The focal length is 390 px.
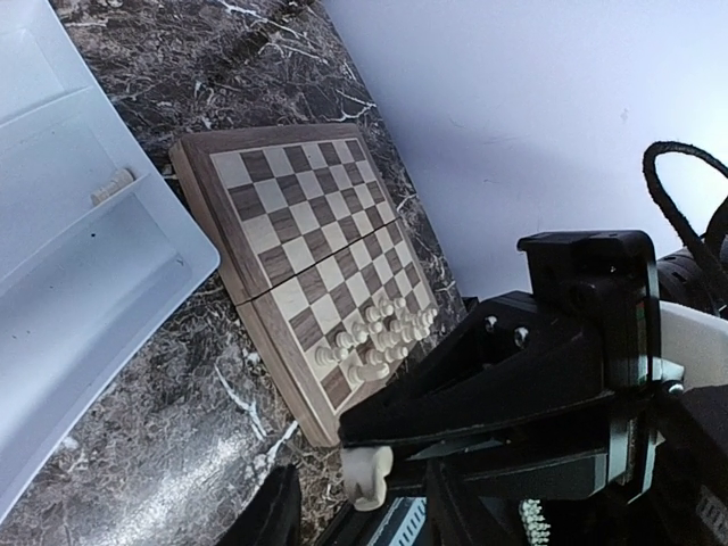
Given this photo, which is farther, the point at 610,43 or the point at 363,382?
the point at 610,43

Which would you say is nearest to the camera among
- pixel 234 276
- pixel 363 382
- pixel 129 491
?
pixel 129 491

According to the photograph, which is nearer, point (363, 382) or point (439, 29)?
point (363, 382)

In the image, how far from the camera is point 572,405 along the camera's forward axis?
0.10 meters

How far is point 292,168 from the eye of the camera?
0.37m

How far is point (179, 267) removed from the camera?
268 mm

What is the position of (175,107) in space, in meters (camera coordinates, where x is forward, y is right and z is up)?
(0.303, -0.160, 0.149)

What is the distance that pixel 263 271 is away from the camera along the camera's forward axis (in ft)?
1.00

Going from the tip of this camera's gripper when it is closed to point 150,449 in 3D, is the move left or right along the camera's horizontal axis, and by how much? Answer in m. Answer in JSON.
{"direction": "left", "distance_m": 0.135}

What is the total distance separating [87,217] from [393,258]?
346mm

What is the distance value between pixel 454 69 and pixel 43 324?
702 mm

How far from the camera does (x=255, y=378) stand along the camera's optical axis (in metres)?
0.30

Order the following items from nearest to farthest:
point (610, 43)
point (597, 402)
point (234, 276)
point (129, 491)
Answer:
point (597, 402)
point (129, 491)
point (234, 276)
point (610, 43)

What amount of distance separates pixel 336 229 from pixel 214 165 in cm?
14.7

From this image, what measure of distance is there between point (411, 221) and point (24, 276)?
1.734 feet

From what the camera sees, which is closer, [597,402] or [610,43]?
[597,402]

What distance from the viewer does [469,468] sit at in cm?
10.4

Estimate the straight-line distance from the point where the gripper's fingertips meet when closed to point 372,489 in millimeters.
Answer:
8

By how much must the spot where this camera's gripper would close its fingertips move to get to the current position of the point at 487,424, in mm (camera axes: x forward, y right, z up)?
(8, 35, 12)

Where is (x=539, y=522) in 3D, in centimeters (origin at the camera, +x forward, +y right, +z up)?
(62.9, 38.1, -51.0)

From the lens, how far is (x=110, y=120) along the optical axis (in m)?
0.22

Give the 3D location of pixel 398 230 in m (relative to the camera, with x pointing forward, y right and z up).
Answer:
(0.508, 0.058, 0.058)

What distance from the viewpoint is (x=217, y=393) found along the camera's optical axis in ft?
0.88

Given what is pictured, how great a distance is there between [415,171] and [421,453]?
675mm

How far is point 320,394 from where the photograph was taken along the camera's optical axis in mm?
316

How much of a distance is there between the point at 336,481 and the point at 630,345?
1.012 ft

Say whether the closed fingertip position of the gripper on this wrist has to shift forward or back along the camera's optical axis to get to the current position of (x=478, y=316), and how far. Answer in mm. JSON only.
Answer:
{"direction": "forward", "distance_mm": 52}
